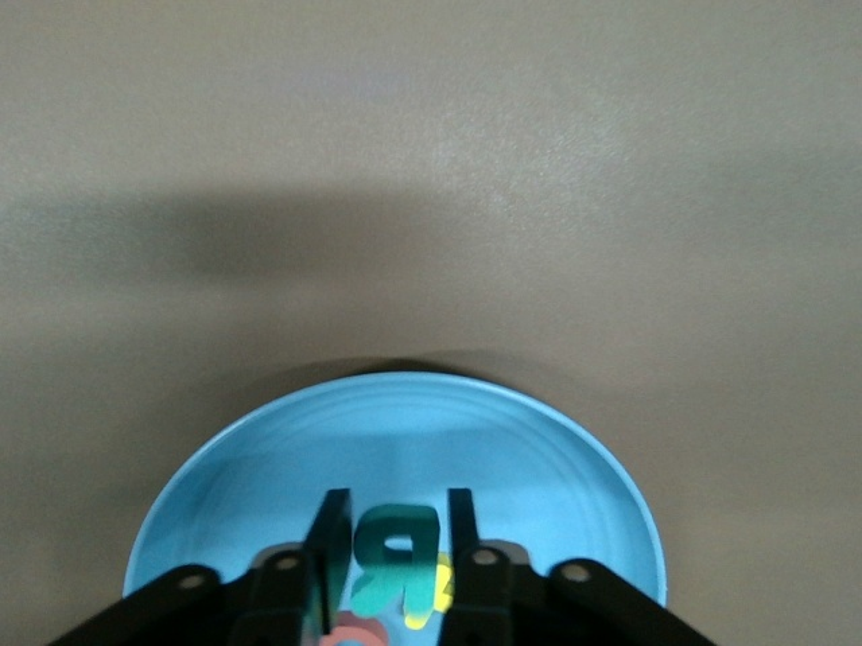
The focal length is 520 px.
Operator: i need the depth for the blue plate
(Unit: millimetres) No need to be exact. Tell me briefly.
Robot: About 199 mm.
